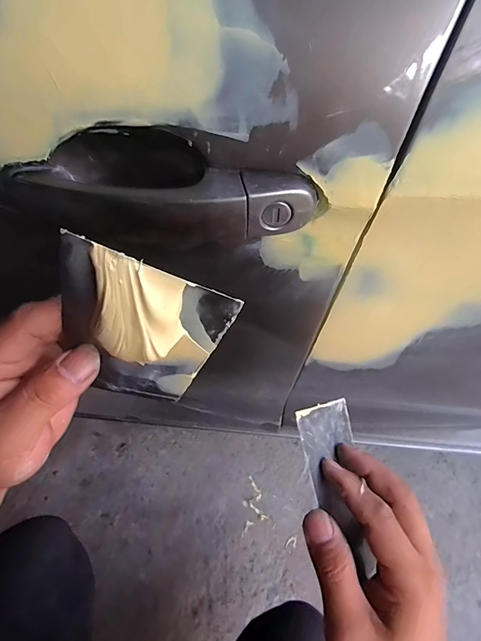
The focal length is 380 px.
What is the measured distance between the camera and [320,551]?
223 mm

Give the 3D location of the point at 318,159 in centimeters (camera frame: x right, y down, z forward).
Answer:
(4.5, -9.3, 22.1)

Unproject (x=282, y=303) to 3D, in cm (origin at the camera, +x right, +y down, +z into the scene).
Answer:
(3.6, -1.4, 32.9)

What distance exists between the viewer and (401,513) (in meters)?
0.235

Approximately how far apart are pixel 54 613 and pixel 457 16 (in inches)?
26.43

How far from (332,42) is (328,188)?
72 millimetres

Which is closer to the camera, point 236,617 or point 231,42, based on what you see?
point 231,42

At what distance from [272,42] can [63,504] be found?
953mm

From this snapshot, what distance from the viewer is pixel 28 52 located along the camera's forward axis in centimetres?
20.8

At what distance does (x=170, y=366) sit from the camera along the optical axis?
21.4 cm

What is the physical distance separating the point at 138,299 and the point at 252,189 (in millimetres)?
112

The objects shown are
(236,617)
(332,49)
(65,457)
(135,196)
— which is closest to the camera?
(332,49)

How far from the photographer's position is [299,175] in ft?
0.757

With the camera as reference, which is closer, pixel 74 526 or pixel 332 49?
pixel 332 49

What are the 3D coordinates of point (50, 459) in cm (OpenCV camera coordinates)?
(-44.7, 32.9, 90.0)

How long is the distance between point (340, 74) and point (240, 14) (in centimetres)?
5.8

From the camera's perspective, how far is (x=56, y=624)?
46.6 cm

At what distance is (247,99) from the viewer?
20.6 centimetres

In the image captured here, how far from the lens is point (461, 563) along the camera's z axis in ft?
2.729

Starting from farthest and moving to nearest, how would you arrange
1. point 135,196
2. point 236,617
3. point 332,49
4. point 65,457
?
point 65,457
point 236,617
point 135,196
point 332,49

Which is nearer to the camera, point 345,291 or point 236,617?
point 345,291

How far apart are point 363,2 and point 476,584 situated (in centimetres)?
105.0

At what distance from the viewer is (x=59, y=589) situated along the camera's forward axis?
1.610 feet
